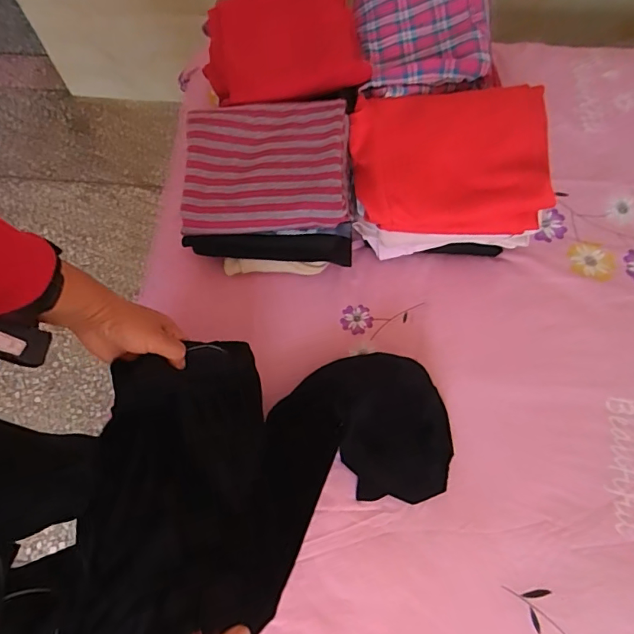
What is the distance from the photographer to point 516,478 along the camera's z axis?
59.9cm

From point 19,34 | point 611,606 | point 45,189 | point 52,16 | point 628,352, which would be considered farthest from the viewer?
point 19,34

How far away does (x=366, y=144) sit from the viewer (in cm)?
61.1

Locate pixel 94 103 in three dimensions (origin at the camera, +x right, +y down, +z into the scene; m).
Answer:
(-0.663, -0.637, 1.411)

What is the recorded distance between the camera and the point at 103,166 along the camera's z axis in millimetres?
1384

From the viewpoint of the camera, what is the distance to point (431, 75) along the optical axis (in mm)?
637

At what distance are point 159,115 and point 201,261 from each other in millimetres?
942

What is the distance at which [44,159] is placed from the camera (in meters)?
1.380

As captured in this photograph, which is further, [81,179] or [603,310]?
[81,179]

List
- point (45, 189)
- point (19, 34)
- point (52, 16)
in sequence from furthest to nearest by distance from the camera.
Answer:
point (19, 34)
point (45, 189)
point (52, 16)

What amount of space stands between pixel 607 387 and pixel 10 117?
1.652m

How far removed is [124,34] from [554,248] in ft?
3.779

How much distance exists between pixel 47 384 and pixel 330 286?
0.864 metres

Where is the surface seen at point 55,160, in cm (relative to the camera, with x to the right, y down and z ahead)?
(-76.4, -45.7, 138.3)

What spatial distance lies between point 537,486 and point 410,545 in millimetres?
175

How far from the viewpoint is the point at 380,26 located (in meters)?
0.690

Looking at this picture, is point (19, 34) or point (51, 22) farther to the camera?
point (19, 34)

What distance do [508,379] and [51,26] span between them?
1.382 m

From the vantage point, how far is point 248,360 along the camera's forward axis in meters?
0.572

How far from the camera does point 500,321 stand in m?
0.667

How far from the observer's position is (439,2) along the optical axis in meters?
0.663

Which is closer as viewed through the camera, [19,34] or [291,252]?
[291,252]

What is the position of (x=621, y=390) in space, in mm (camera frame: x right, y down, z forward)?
(398, 95, 619)
